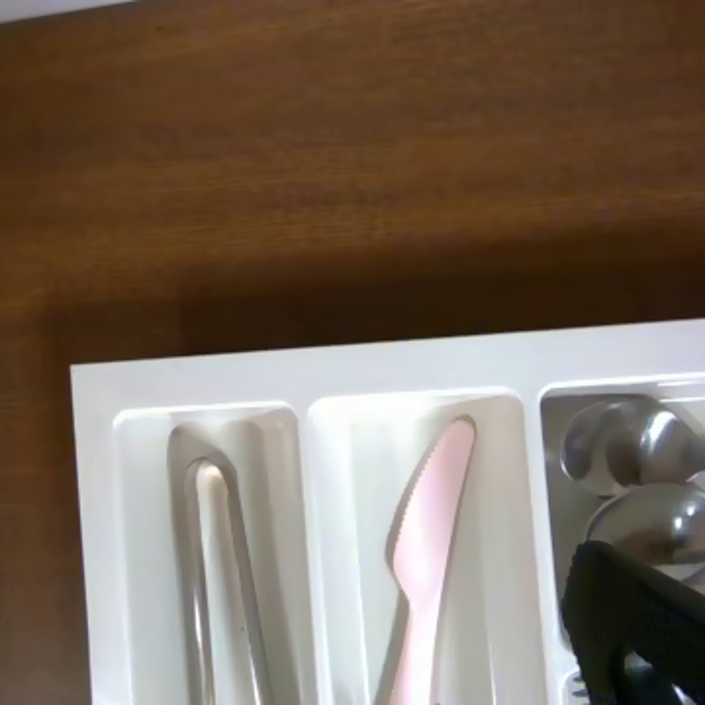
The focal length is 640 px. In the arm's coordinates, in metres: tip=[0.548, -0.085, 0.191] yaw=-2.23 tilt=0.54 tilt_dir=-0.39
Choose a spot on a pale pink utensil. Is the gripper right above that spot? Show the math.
Pale pink utensil: pixel (427, 527)
Where the gripper would land: (334, 459)
Offset right in the picture: about 0.040 m
Offset up in the picture: about -0.029 m
Picture right, in the arm's axes = (cos(yaw), sin(yaw)) = (cos(-2.23), sin(-2.23)) = (-0.612, -0.790)
Picture up, in the arm's axes = (-sin(yaw), cos(yaw)) = (0.790, -0.612)
Move = offset right * picture right + offset up * picture up = 0.040 * (-0.612, -0.790) + (-0.029) * (0.790, -0.612) = (-0.047, -0.014) m
Target = tip + move = (0.548, -0.085) + (-0.047, -0.014) = (0.501, -0.099) m
Length of the move = sqrt((-0.047)^2 + (-0.014)^2) = 0.049 m
Lined up (within 0.02 m)? 0.049 >= 0.02, so no
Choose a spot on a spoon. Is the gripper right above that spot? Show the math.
Spoon: pixel (631, 443)
Where the gripper would land: (334, 459)
Offset right in the picture: about 0.119 m
Offset up in the picture: about 0.009 m
Picture right, in the arm's axes = (cos(yaw), sin(yaw)) = (cos(-2.23), sin(-2.23)) = (-0.612, -0.790)
Picture up, in the arm's axes = (-sin(yaw), cos(yaw)) = (0.790, -0.612)
Move = offset right * picture right + offset up * picture up = 0.119 * (-0.612, -0.790) + 0.009 * (0.790, -0.612) = (-0.066, -0.100) m
Target = tip + move = (0.548, -0.085) + (-0.066, -0.100) = (0.482, -0.185) m
Length of the move = sqrt((-0.066)^2 + (-0.100)^2) = 0.120 m
Lined up (within 0.02 m)? 0.120 >= 0.02, so no
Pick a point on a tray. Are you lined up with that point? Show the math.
Tray: pixel (322, 418)
Where the gripper would land: (334, 459)
Offset right in the picture: about -0.004 m
Offset up in the picture: about 0.018 m
Picture right, in the arm's axes = (cos(yaw), sin(yaw)) = (cos(-2.23), sin(-2.23)) = (-0.612, -0.790)
Picture up, in the arm's axes = (-sin(yaw), cos(yaw)) = (0.790, -0.612)
Move = offset right * picture right + offset up * picture up = -0.004 * (-0.612, -0.790) + 0.018 * (0.790, -0.612) = (0.017, -0.008) m
Target = tip + move = (0.548, -0.085) + (0.017, -0.008) = (0.565, -0.093) m
Length of the move = sqrt(0.017^2 + (-0.008)^2) = 0.019 m
Lined up (within 0.02 m)? 0.019 < 0.02, so yes
